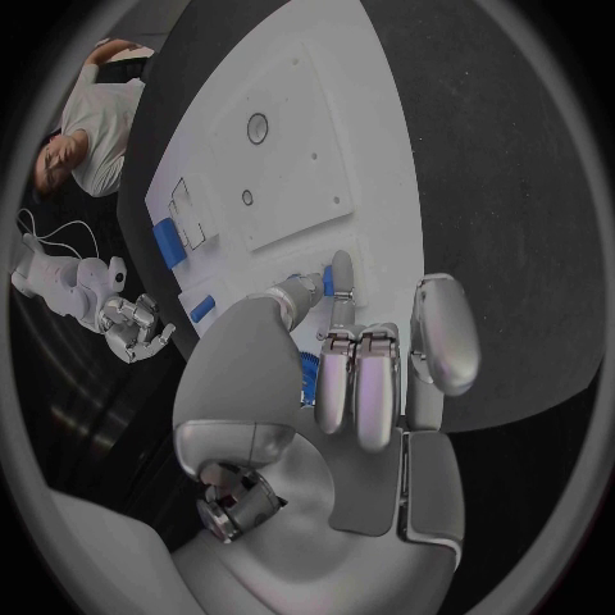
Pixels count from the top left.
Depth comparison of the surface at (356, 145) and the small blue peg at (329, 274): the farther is the small blue peg at (329, 274).
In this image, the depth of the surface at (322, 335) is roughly 17.7 centimetres.
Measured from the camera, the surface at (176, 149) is 14.9 centimetres away.
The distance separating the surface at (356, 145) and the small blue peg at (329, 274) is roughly 8.3 centimetres.
